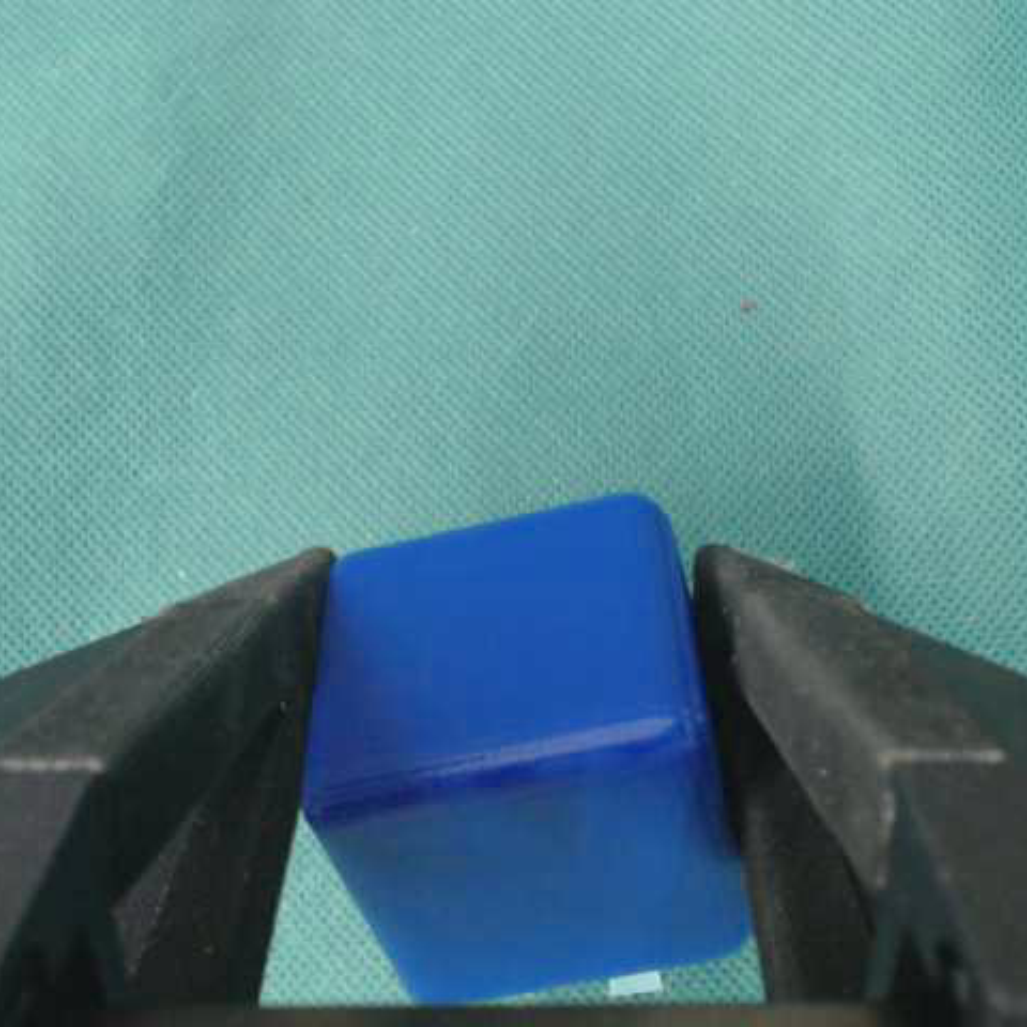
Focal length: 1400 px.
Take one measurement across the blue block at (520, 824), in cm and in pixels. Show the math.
Actual span ≈ 4.9 cm
Endpoints: (461, 528), (553, 988)
Span in pixels = √((553 − 461)² + (988 − 528)²) = 469 px
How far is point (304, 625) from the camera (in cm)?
13.8
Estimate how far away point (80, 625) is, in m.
0.203
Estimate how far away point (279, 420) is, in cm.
20.5
